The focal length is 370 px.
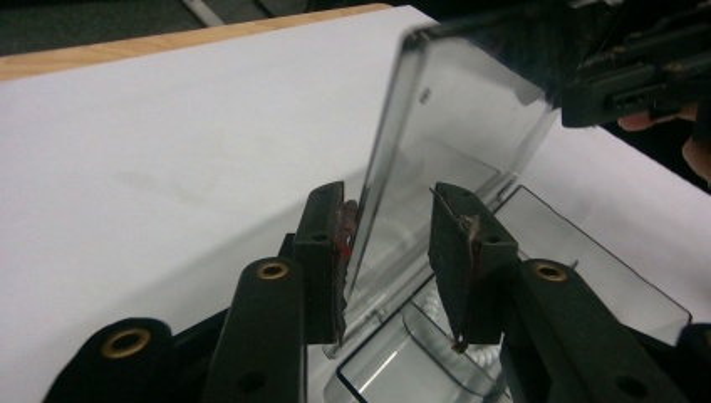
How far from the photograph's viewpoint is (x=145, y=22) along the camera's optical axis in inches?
57.02

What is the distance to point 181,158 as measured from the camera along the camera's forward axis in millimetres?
247

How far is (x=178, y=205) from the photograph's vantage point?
0.732 ft

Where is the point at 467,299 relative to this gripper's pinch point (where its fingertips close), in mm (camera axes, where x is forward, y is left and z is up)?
(-38, -14, -13)

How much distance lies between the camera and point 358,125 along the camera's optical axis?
320 mm

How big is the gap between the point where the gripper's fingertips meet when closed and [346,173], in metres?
0.17

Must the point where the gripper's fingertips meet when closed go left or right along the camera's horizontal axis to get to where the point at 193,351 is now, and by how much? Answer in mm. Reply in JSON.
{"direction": "left", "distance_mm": 39}

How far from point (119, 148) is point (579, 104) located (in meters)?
0.28

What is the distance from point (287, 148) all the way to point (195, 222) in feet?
0.30

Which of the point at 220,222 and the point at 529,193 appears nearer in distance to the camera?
the point at 220,222

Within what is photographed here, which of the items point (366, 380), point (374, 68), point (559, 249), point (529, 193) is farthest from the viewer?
point (374, 68)

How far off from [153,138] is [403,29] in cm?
35.4

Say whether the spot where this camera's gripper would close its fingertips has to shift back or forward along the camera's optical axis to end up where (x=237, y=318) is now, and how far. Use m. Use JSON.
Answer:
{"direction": "back", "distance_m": 0.054}

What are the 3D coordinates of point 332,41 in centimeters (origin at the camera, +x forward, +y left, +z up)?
(40.8, 2.6, 18.1)

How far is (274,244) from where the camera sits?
222mm

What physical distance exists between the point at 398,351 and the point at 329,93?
237 millimetres

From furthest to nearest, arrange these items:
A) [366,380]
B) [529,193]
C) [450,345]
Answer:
[529,193] > [450,345] > [366,380]

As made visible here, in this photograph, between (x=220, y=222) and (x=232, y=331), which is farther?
(x=220, y=222)

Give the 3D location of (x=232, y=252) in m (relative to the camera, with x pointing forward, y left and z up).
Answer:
(0.212, 0.072, -0.030)

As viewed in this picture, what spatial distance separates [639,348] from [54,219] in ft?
0.83

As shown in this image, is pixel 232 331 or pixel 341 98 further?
pixel 341 98

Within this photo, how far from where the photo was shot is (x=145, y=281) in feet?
0.62

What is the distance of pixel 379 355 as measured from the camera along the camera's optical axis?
0.19 m

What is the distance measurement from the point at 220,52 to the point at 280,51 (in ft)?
0.20

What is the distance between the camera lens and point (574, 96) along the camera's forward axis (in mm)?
185

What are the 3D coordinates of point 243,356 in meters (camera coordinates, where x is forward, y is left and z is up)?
(0.052, 0.016, -0.022)

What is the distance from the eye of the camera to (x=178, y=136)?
0.26m
